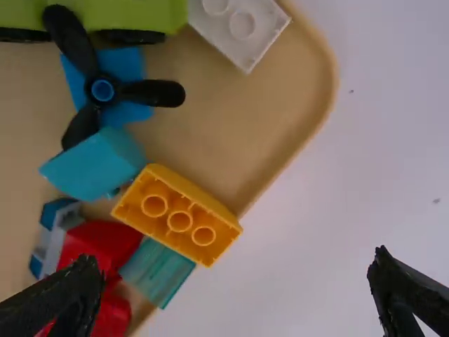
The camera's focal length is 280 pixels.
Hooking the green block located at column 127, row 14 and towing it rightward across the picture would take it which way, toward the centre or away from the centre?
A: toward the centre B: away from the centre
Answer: A
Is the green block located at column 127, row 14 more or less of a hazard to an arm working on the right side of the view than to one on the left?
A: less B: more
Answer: A
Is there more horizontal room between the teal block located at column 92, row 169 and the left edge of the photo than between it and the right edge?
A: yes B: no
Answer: B
